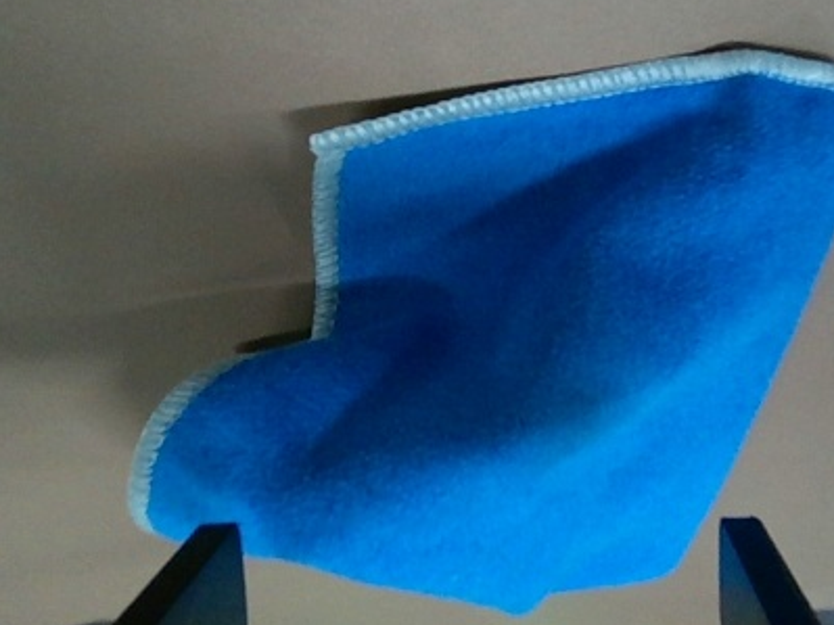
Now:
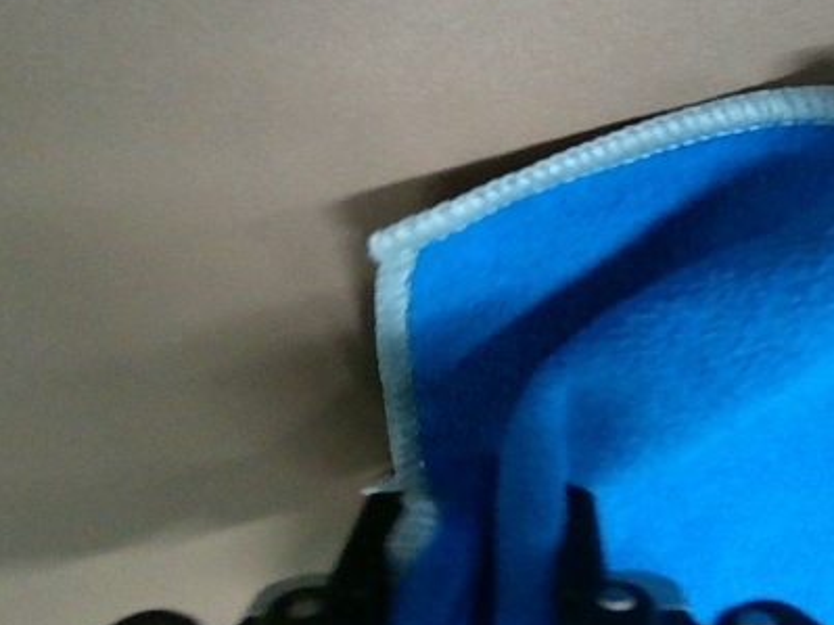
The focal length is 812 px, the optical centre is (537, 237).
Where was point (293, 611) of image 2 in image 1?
on the gripper
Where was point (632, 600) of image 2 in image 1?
on the gripper
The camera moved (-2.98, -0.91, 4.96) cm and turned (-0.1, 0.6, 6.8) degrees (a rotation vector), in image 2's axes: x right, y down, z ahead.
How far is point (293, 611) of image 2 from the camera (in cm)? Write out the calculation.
Match in image 1: it moves with the camera, so can't triangulate
Estimated depth ≈ 11.4 cm
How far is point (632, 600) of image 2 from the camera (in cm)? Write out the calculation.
Match in image 1: it moves with the camera, so can't triangulate
Estimated depth ≈ 11.4 cm
